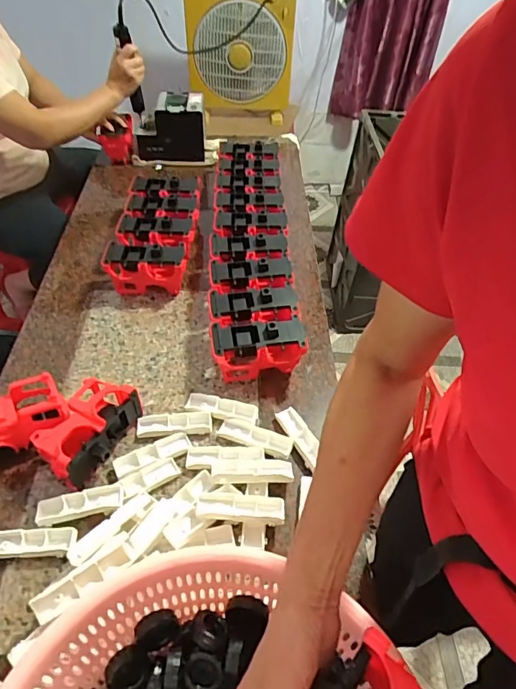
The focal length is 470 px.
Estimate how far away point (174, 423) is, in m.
0.730
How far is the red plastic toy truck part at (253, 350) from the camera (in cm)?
79.7
